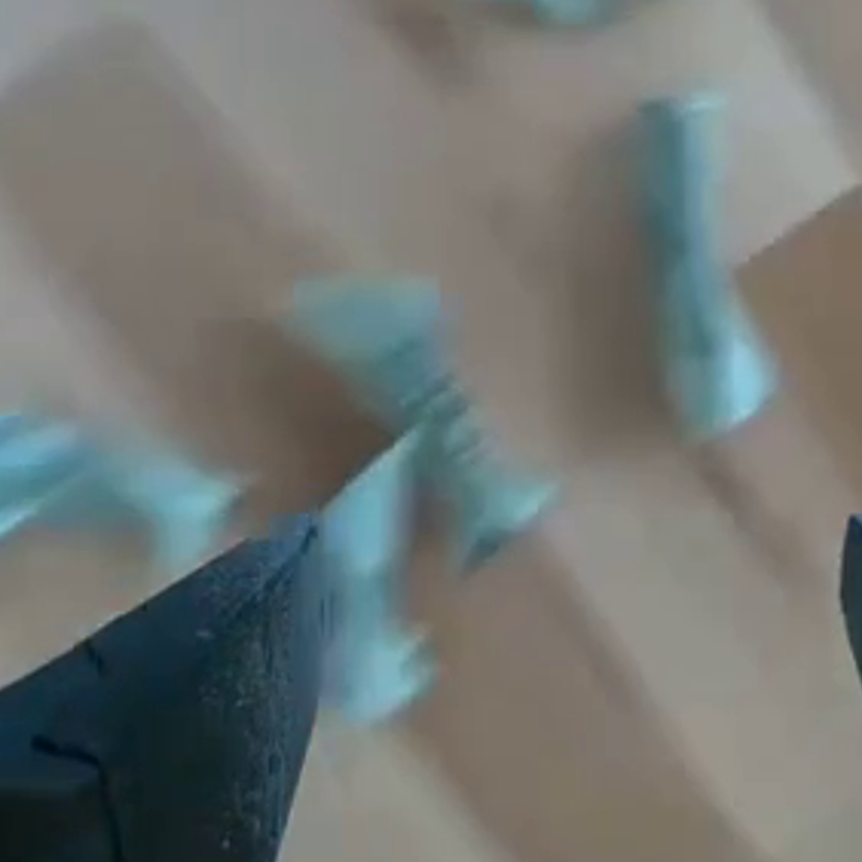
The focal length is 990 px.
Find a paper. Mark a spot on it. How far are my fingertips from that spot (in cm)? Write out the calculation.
Where the fingertips would meet: at (598, 553), depth ≈ 10.9 cm
Paper: at (371, 322), depth ≈ 18.1 cm
Forward = object depth - fingertip depth = 18.1 - 10.9 = 7.2 cm
Right of the fingertips ≈ -3.4 cm
Down from the fingertips ≈ -3.0 cm
Total distance = √(forward² + right² + down²) = √(7.2² + (-3.4)² + (-3.0)²) = 8.5 cm
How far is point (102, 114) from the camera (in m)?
0.177
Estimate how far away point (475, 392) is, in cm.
18.5
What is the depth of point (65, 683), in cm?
6.8
